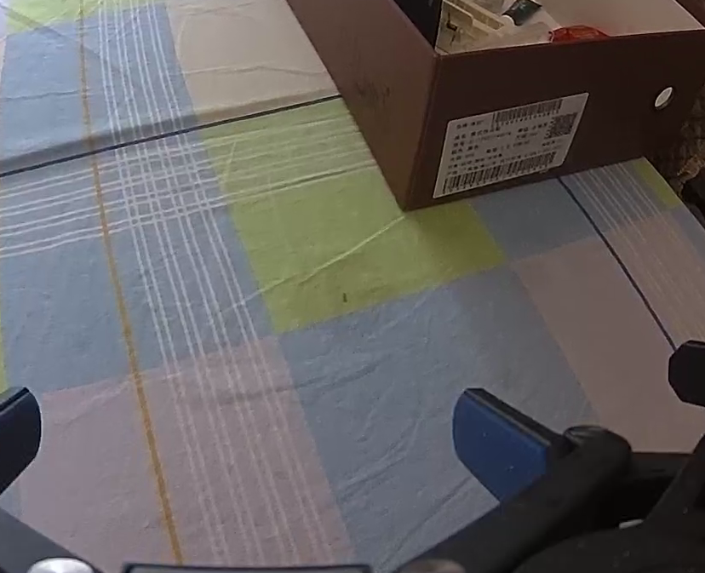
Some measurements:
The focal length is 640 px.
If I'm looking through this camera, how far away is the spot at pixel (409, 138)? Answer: Roughly 35.0 cm from the viewpoint.
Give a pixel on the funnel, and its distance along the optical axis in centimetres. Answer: I don't see any funnel in this image.
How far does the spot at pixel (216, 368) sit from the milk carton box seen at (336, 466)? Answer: This photo doesn't show any milk carton box.
